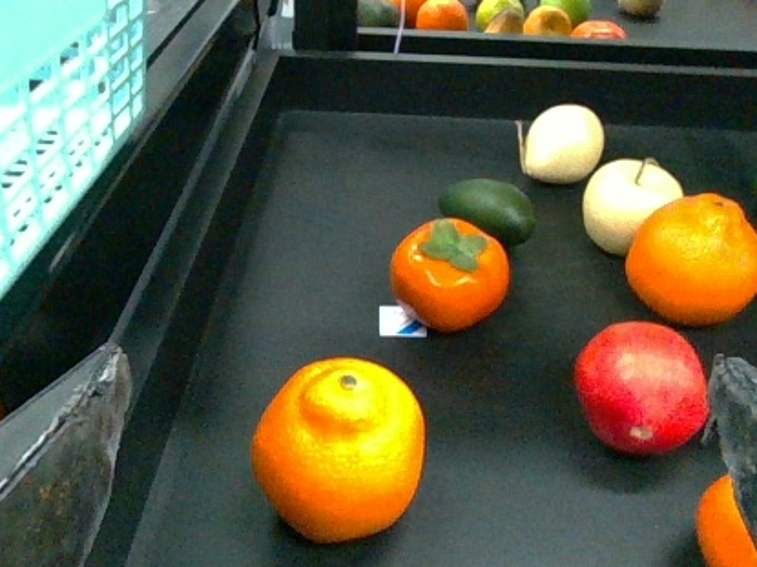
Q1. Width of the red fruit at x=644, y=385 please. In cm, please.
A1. Just about 8.1 cm.

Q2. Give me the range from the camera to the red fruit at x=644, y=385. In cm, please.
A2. Approximately 45.4 cm.

